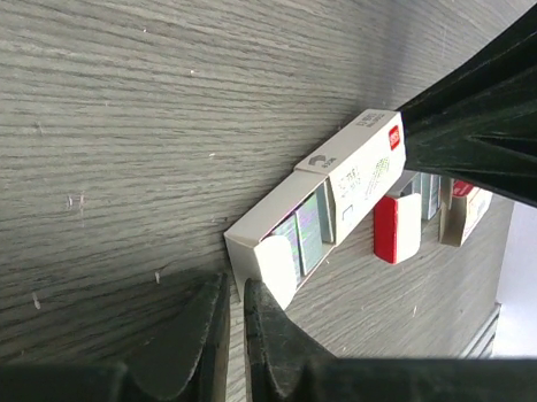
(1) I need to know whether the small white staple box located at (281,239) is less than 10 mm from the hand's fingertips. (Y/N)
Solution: N
